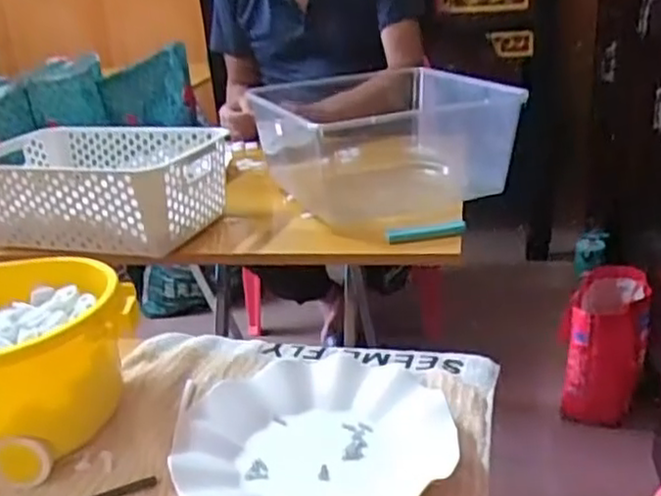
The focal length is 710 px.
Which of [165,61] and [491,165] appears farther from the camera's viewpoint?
[165,61]

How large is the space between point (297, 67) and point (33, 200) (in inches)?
35.97

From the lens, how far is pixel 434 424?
47.5cm

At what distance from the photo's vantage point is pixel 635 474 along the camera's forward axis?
1.19m

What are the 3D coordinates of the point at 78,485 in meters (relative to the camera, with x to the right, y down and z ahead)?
(-0.168, 0.159, 0.474)

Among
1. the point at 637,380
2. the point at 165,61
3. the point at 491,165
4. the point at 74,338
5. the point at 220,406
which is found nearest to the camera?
the point at 74,338

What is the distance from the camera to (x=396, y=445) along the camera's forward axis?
0.47m

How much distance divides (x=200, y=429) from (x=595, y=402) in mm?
989

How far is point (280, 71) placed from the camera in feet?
5.47

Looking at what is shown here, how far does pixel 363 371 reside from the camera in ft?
1.82

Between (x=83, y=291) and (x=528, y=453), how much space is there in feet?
2.89

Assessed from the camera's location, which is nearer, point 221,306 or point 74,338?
point 74,338

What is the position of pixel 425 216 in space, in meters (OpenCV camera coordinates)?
(0.126, -0.042, 0.944)

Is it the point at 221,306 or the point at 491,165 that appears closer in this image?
the point at 491,165

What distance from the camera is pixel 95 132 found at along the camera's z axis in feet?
3.35

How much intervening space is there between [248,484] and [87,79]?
147.2 cm

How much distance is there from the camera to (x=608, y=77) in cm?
175.2

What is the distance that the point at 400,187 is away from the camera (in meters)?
1.05

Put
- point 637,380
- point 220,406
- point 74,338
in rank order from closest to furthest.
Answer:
point 74,338, point 220,406, point 637,380

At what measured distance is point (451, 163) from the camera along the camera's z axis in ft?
3.61

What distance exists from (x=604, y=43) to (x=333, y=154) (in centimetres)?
78.7

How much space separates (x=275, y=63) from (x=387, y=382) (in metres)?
1.24

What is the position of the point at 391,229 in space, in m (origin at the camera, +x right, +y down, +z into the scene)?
(0.075, -0.022, 0.884)
